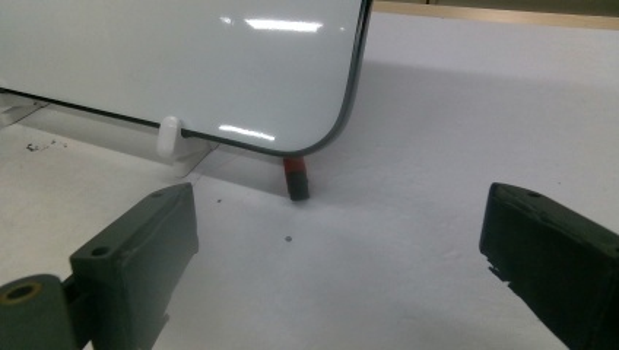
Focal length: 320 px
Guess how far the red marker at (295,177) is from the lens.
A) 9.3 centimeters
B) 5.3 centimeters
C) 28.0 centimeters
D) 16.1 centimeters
D) 16.1 centimeters
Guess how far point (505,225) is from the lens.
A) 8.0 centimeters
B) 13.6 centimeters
A) 8.0 centimeters
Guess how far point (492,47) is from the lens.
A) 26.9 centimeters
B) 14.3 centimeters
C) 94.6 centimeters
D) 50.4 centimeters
A) 26.9 centimeters
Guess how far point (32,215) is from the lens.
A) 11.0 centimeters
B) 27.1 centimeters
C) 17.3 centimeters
C) 17.3 centimeters
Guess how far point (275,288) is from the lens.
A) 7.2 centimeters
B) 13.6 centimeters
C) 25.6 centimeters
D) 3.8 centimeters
B) 13.6 centimeters
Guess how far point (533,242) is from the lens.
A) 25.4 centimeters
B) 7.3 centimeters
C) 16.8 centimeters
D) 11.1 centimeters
B) 7.3 centimeters
